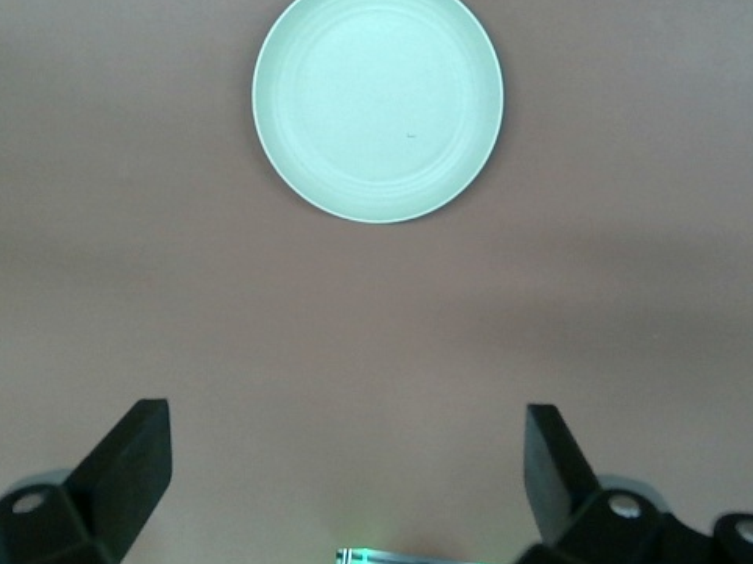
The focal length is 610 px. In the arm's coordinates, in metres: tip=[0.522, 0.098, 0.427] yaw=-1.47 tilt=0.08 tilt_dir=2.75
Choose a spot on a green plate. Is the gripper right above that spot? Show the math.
Green plate: at (377, 96)
Where the gripper would land: (394, 175)
Error right in the picture ≈ -0.015 m
Error up in the picture ≈ 0.075 m
Picture right, in the arm's axes = (cos(yaw), sin(yaw)) = (cos(-1.47), sin(-1.47)) = (0.101, -0.995)
Picture up, in the arm's axes = (-sin(yaw), cos(yaw)) = (0.995, 0.101)
Move = error right × picture right + error up × picture up = -0.015 × (0.101, -0.995) + 0.075 × (0.995, 0.101) = (0.073, 0.022) m
Target = tip + move = (0.522, 0.098) + (0.073, 0.022) = (0.595, 0.120) m
Distance to move = √(0.073² + 0.022²) = 0.076 m
Lined up (within 0.02 m)? 0.076 ≥ 0.02, so no
